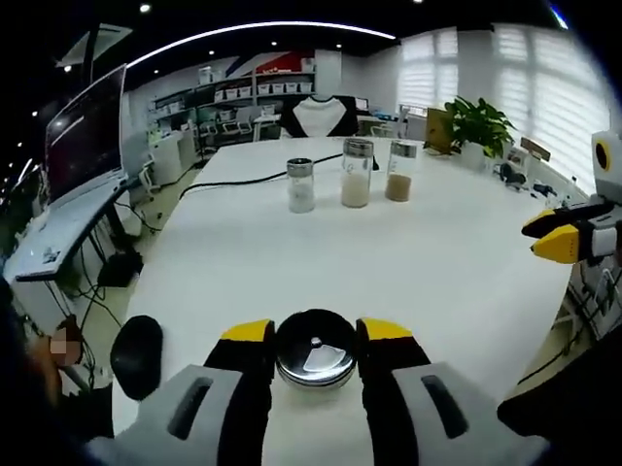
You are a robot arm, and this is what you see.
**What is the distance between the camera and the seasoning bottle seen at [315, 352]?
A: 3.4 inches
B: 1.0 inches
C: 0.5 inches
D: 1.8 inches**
A

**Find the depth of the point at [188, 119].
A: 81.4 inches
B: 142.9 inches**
B

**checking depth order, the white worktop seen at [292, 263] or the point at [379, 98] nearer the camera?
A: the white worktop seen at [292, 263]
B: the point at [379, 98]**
A

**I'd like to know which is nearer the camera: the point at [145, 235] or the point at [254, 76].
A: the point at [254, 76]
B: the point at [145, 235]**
B

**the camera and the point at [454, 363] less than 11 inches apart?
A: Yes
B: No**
A

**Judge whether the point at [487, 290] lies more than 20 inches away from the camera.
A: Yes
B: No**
B

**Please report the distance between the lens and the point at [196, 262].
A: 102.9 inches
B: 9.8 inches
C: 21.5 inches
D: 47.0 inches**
B

